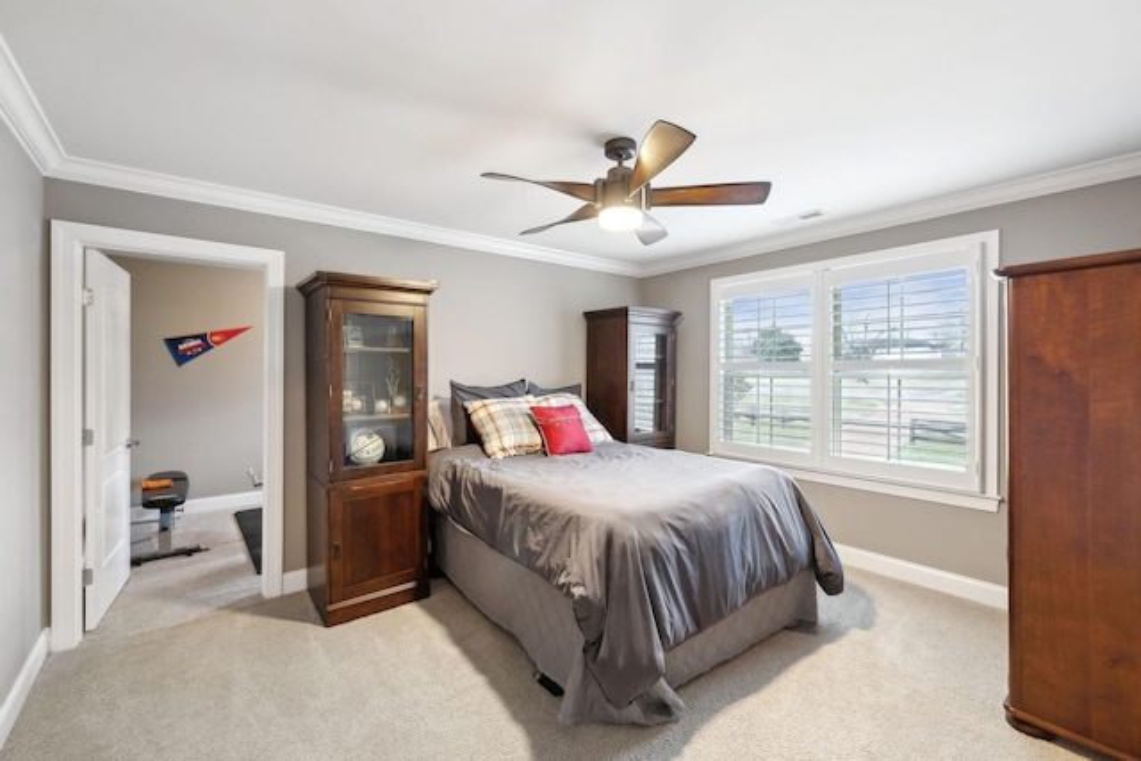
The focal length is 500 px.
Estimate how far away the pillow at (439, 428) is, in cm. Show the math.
Edges: (436, 397), (439, 450)
Actual size: about 37.0 cm
Size in pixels = sqrt((439 - 436)^2 + (450 - 397)^2) = 53 px
Distance = focal length * actual size / size in pixels = 500 * 37.0 / 53 = 349.1 cm
